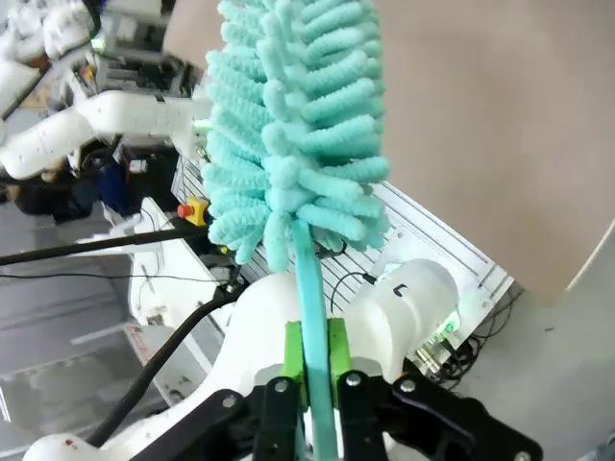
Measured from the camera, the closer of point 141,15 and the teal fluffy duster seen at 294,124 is the teal fluffy duster seen at 294,124.
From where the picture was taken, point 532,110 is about 36 cm away.
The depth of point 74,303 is 297 cm.
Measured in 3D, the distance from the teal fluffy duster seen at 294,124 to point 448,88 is 42 cm.
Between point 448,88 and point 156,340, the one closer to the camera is point 448,88.
